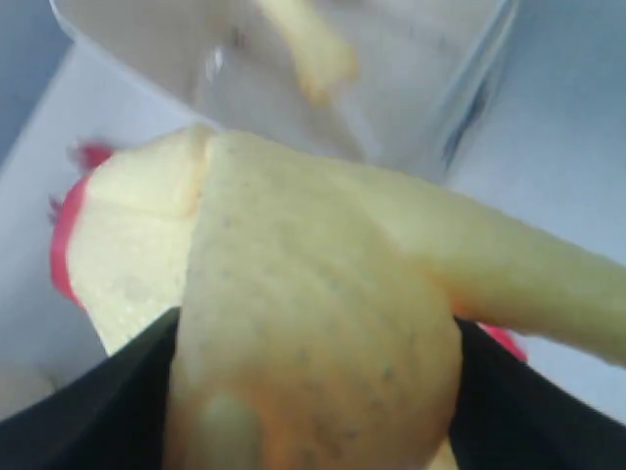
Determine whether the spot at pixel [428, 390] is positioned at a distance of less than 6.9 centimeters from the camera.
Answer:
No.
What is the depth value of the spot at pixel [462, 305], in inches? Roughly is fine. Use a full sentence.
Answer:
In camera coordinates, the spot at pixel [462, 305] has a depth of 4 inches.
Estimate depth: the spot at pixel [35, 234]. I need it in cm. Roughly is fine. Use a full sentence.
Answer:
The spot at pixel [35, 234] lies at roughly 43 centimeters from the camera.
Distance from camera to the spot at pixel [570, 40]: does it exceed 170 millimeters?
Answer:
Yes.
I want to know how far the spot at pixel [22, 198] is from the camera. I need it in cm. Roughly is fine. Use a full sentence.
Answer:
The distance from the camera to the spot at pixel [22, 198] is 44 centimeters.
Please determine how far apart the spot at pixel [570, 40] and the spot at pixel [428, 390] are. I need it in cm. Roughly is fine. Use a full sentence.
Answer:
The direct distance between the spot at pixel [570, 40] and the spot at pixel [428, 390] works out to 33 centimeters.
